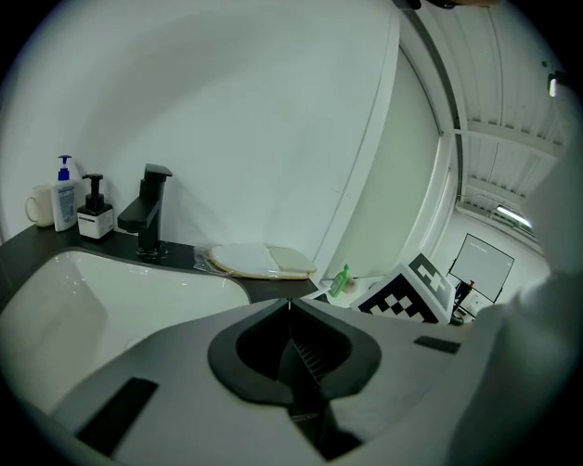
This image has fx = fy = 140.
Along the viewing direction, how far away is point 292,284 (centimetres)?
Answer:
approximately 34.1 cm
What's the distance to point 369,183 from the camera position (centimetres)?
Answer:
approximately 76.1 cm
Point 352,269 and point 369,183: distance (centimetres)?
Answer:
approximately 68.5 cm
